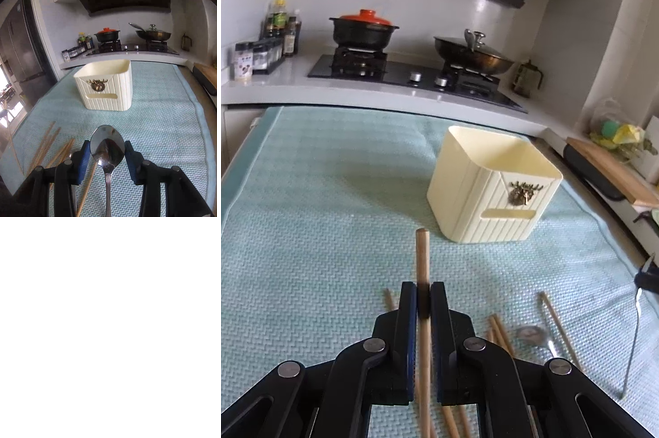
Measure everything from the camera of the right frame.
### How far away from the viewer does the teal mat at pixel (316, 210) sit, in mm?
Roughly 369 millimetres.

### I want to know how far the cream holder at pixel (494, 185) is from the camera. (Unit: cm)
Roughly 32.9 centimetres.

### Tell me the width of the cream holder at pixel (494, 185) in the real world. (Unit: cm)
Roughly 17.9 centimetres.

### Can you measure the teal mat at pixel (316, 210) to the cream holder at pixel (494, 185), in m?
Roughly 0.243 metres.

